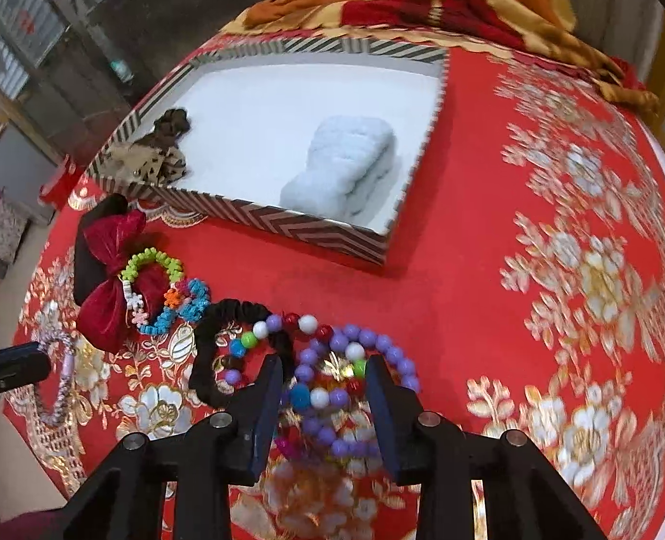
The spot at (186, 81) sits 30.8 centimetres from the camera.
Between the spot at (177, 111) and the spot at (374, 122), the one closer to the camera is the spot at (374, 122).
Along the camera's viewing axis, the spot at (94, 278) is 17.2 centimetres out.
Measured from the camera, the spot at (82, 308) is 15.9 centimetres away.
